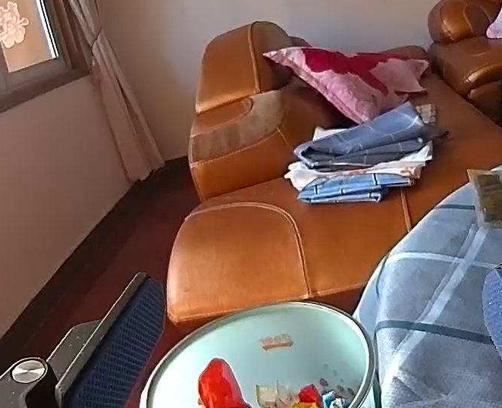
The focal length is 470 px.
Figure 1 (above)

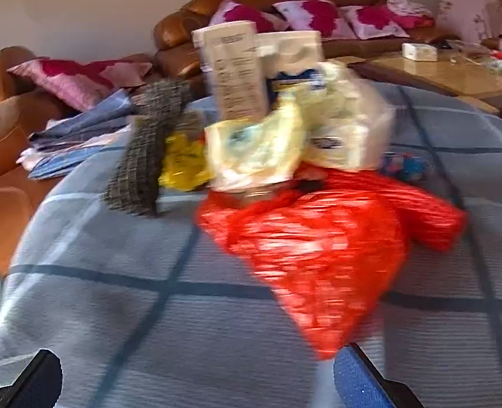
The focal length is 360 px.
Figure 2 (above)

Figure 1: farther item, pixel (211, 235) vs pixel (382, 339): pixel (211, 235)
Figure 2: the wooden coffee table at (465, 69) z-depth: 1.29 meters
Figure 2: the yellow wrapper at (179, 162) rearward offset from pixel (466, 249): 0.09 meters
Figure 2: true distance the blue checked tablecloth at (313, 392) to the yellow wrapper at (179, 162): 0.22 meters
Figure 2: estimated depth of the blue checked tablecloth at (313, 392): 0.15 meters
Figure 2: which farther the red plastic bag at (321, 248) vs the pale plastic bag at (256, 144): the pale plastic bag
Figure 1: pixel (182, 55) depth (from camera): 2.83 meters
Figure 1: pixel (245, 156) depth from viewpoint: 1.44 meters
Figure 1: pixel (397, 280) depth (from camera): 0.45 meters
